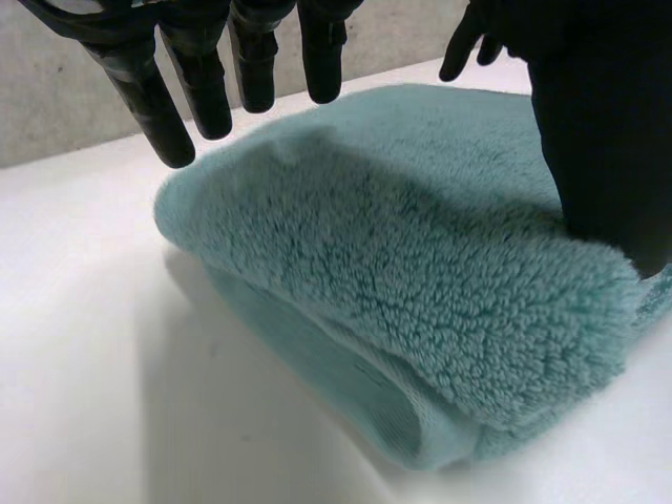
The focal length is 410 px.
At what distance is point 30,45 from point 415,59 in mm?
576

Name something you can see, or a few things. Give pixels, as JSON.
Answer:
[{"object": "towel", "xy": [399, 273]}]

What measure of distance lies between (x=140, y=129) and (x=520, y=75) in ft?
1.966

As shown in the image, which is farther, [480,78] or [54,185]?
[480,78]

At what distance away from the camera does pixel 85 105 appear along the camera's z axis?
55.0 cm

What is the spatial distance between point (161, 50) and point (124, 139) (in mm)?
132

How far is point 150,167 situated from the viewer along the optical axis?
48.0 centimetres

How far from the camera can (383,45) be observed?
0.703 metres

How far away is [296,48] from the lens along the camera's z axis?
641 millimetres

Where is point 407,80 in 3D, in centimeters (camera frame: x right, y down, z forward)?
(11.8, -29.1, 68.2)

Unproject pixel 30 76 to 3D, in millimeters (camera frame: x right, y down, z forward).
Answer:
(-383, -225, 512)

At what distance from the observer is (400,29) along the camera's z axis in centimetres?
70.4

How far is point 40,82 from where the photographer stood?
0.518m

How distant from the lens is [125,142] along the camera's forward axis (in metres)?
0.569

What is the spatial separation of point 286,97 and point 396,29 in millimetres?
229

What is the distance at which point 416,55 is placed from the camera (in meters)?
0.737
